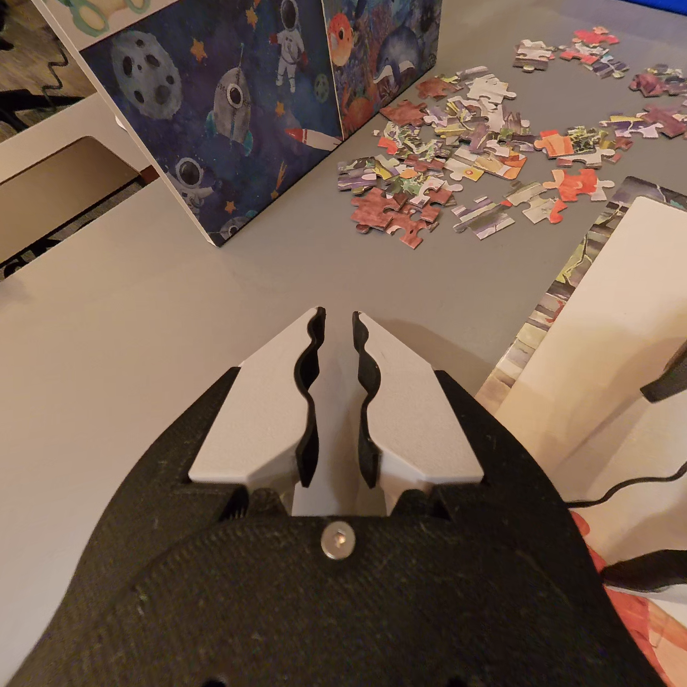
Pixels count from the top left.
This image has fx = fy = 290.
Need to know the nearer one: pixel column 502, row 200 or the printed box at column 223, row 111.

the printed box at column 223, row 111

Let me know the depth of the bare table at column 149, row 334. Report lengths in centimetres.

~19.2 centimeters

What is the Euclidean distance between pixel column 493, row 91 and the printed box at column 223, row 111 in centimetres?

~25.6 centimeters

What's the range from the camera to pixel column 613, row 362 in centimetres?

~16.5 centimeters

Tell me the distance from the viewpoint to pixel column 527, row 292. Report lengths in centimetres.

~18.7 centimeters

